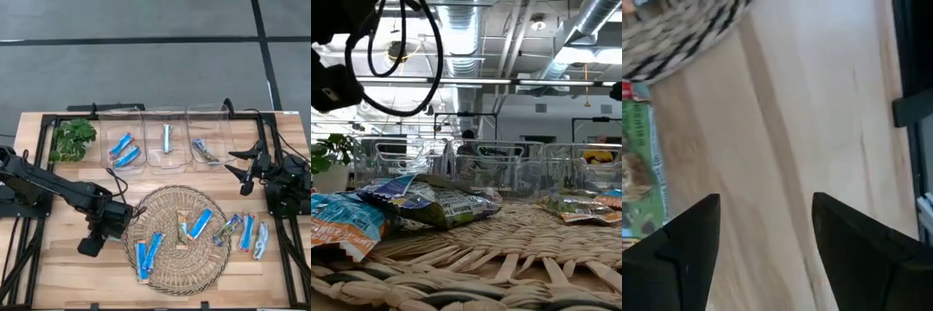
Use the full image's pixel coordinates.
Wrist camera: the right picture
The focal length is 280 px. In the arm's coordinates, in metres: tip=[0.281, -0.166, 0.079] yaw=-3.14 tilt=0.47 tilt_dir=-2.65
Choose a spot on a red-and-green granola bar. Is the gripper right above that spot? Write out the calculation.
Red-and-green granola bar: pixel (624, 164)
Going straight down, the gripper lands at: (705, 171)
Error right in the picture ≈ -0.051 m
Error up in the picture ≈ 0.012 m
Picture right, in the arm's axes = (cos(yaw), sin(yaw)) = (cos(-3.14), sin(-3.14)) = (-1.000, -0.002)
Picture up, in the arm's axes = (-sin(yaw), cos(yaw)) = (0.002, -1.000)
Move = error right · picture right + error up · picture up = -0.051 · (-1.000, -0.002) + 0.012 · (0.002, -1.000) = (0.051, -0.012) m
Target = tip + move = (0.281, -0.166) + (0.051, -0.012) = (0.332, -0.178) m
Length of the move = √(0.051² + (-0.012)²) = 0.052 m
Lined up (within 0.02 m)? 0.052 ≥ 0.02, so no
